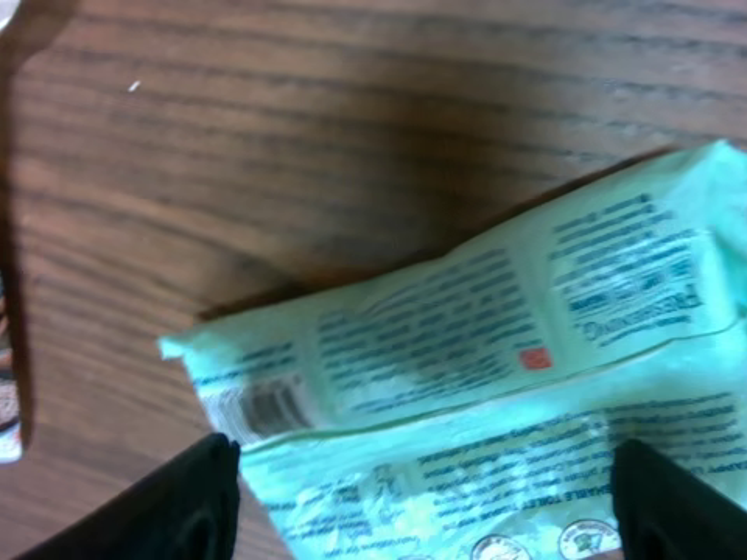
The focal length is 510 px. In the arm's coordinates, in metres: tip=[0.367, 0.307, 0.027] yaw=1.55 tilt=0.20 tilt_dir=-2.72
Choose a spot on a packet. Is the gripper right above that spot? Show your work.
Packet: pixel (430, 395)
Where the gripper would land: (439, 444)
Error right in the picture ≈ -0.001 m
Error up in the picture ≈ 0.011 m
Picture right, in the arm's axes = (cos(yaw), sin(yaw)) = (cos(1.55), sin(1.55)) = (0.021, 1.000)
Picture up, in the arm's axes = (-sin(yaw), cos(yaw)) = (-1.000, 0.021)
Move = error right · picture right + error up · picture up = -0.001 · (0.021, 1.000) + 0.011 · (-1.000, 0.021) = (-0.011, -0.001) m
Goal = tip + move = (0.367, 0.307) + (-0.011, -0.001) = (0.356, 0.306) m
Length of the move = √((-0.011)² + (-0.001)²) = 0.011 m
Lined up (within 0.02 m)? 0.011 < 0.02, so yes
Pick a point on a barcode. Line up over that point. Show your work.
Barcode: pixel (257, 413)
Where the gripper would land: (439, 444)
Error right in the picture ≈ -0.038 m
Error up in the picture ≈ 0.004 m
Picture right, in the arm's axes = (cos(yaw), sin(yaw)) = (cos(1.55), sin(1.55)) = (0.021, 1.000)
Picture up, in the arm's axes = (-sin(yaw), cos(yaw)) = (-1.000, 0.021)
Move = error right · picture right + error up · picture up = -0.038 · (0.021, 1.000) + 0.004 · (-1.000, 0.021) = (-0.005, -0.038) m
Goal = tip + move = (0.367, 0.307) + (-0.005, -0.038) = (0.362, 0.269) m
Length of the move = √((-0.005)² + (-0.038)²) = 0.038 m
Lined up before the move (within 0.02 m)? 0.038 ≥ 0.02, so no
